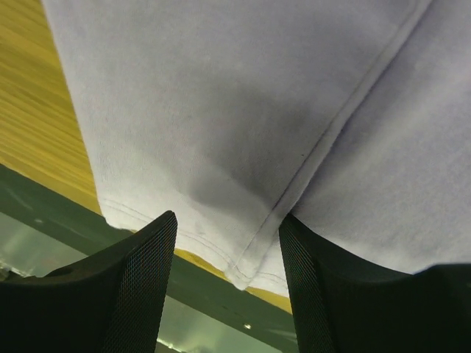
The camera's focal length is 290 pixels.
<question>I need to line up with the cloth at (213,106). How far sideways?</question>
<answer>Left 0.4 cm.</answer>
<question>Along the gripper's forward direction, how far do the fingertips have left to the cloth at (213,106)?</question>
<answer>1.8 cm.</answer>
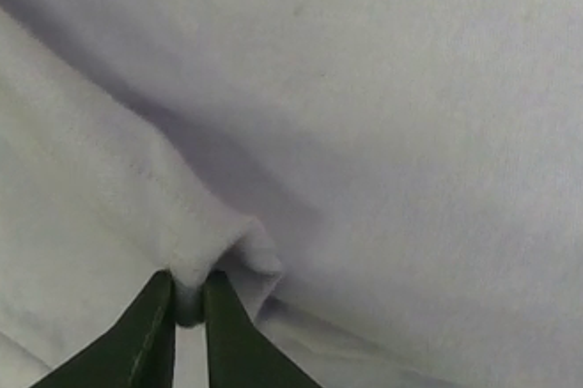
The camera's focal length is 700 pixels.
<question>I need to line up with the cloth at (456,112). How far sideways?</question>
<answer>Right 5.7 cm.</answer>
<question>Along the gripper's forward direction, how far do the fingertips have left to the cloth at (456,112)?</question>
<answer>2.9 cm.</answer>
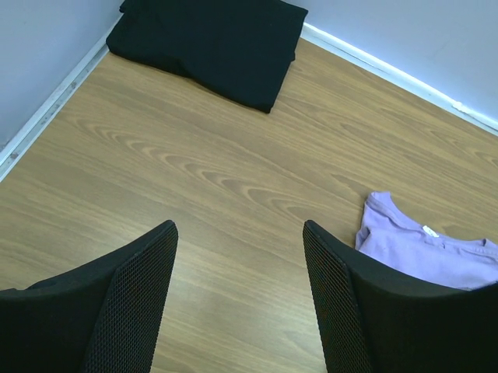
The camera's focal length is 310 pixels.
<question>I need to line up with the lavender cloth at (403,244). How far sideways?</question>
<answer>Right 21.2 cm.</answer>
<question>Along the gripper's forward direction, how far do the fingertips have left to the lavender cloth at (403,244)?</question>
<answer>11.9 cm.</answer>
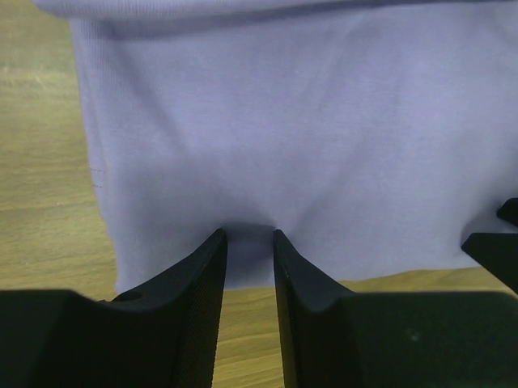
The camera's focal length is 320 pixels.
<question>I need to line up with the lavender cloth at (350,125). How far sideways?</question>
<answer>Right 4.6 cm.</answer>
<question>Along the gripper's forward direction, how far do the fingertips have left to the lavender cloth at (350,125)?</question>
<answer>3.5 cm.</answer>
